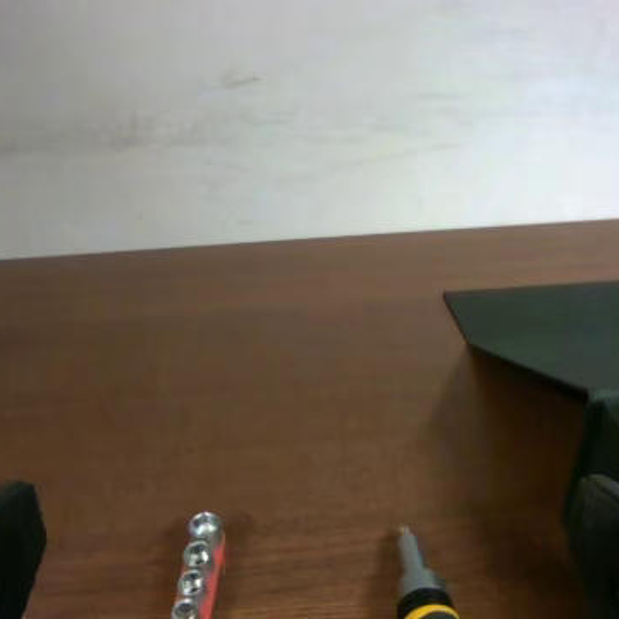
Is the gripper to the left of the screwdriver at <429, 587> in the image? yes
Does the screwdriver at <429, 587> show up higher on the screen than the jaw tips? no
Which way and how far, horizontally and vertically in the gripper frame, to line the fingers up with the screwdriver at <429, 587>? 5.1 centimeters to the right and 13.9 centimeters down
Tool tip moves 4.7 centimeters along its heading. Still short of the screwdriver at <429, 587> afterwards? yes
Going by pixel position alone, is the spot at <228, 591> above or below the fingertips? below
